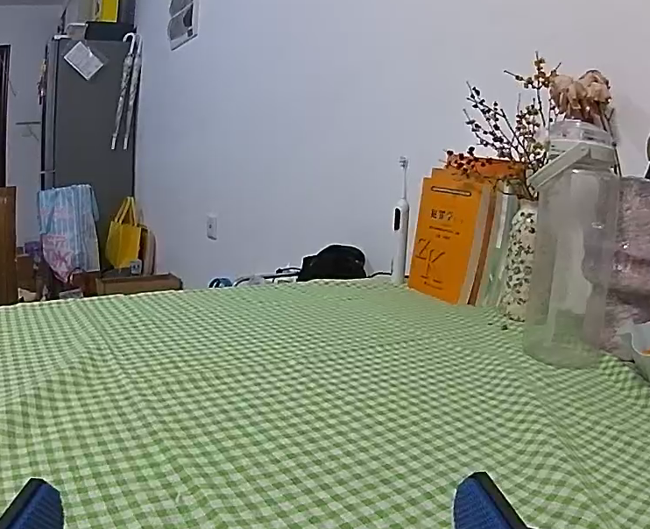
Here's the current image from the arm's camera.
(1) Which has the lower depth value, the spot at (196, 79) or the spot at (258, 501)?
Solution: spot at (258, 501)
(2) Which has the lower depth value, the spot at (476, 155) or the spot at (57, 175)?
Solution: spot at (476, 155)
(3) Which has the lower depth value, the spot at (179, 67) or the spot at (424, 269)?
Solution: spot at (424, 269)
(4) Any idea how far the spot at (476, 155) is from the spot at (57, 175)? I need it in m.
Solution: 2.688
(5) Estimate the distance between the camera and the spot at (60, 325). I need it in m.
Solution: 0.621
